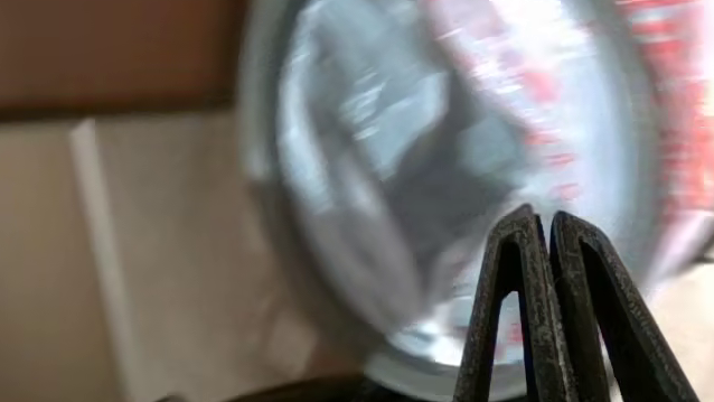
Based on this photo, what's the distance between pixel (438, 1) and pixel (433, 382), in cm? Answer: I'd say 20.1 centimeters.
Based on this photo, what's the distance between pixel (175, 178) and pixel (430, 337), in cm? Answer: I'd say 72.8 centimeters.
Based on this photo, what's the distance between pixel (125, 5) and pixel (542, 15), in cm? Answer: I'd say 54.0 centimeters.
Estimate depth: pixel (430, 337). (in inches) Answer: The camera is 15.9 inches from pixel (430, 337).
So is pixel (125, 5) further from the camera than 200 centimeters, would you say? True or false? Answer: False
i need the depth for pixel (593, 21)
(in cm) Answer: Its depth is about 29.8 centimeters.
